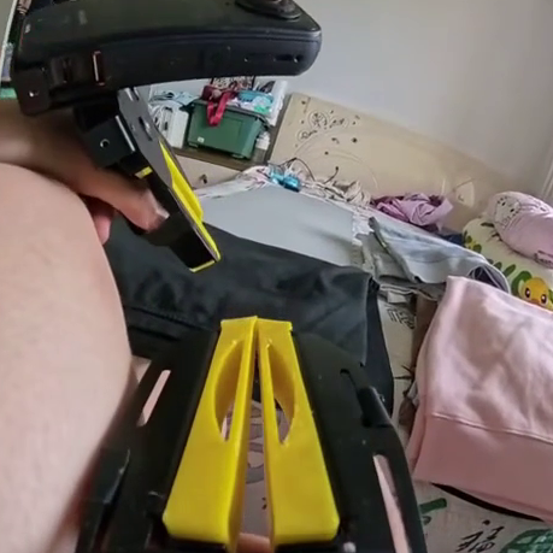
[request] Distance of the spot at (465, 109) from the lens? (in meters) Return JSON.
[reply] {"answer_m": 2.34}
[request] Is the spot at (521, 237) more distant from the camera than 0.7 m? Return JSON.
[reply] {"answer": true}
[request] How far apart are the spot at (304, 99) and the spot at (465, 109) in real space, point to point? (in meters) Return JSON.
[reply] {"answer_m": 1.28}
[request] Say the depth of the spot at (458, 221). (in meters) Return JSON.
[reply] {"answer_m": 2.48}
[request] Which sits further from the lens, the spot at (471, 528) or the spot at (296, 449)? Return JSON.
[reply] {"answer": "spot at (471, 528)"}
